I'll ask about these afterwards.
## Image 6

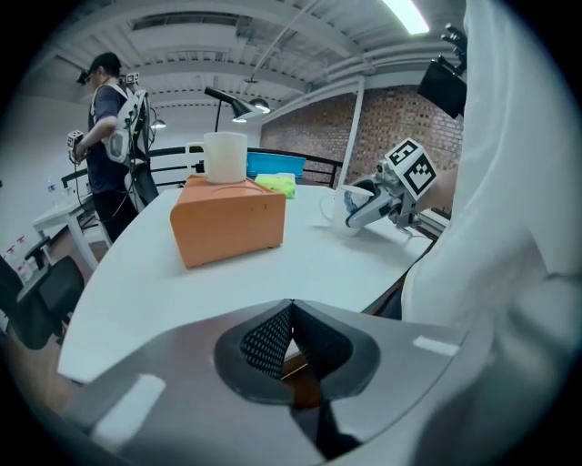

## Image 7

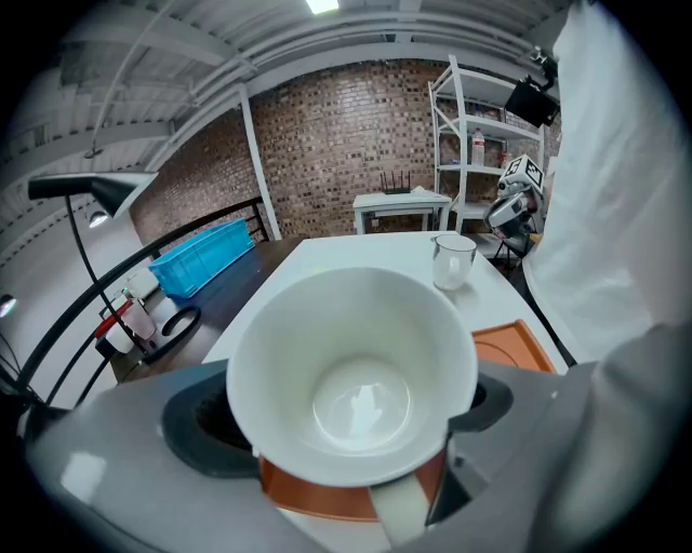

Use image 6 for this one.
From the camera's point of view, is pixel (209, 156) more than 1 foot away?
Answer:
no
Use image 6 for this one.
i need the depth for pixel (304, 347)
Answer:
roughly 0.3 feet
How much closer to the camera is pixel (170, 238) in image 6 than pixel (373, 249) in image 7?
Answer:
1.0 feet
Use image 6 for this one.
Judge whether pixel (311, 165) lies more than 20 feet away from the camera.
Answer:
no
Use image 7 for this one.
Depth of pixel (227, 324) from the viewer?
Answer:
roughly 1.0 feet
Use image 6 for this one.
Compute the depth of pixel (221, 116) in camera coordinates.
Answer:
roughly 12.8 feet
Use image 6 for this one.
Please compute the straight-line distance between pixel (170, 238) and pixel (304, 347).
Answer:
roughly 0.8 feet
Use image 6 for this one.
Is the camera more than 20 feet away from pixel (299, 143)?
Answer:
no
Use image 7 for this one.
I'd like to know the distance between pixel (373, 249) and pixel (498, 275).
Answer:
roughly 1.1 feet
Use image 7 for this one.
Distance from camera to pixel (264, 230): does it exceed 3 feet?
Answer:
yes
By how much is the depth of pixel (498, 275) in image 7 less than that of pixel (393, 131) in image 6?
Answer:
3.7 feet
